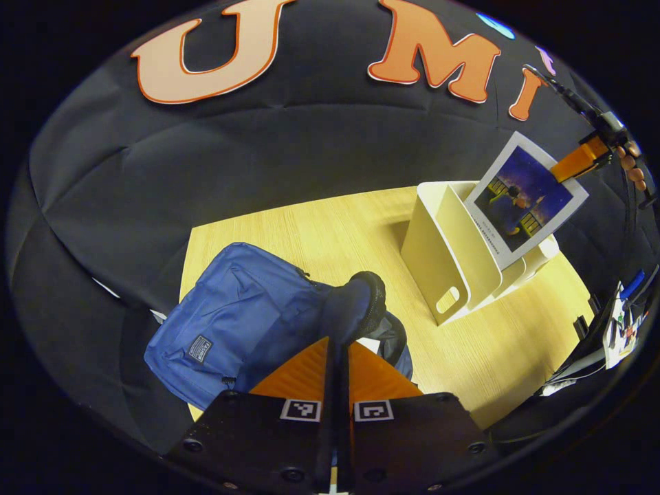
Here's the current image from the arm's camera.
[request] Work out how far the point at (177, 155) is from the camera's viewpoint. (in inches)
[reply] Estimated at 13.8in.
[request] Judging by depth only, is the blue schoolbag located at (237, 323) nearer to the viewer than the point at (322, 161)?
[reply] Yes
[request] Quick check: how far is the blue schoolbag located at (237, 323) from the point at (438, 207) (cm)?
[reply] Roughly 44.0cm.
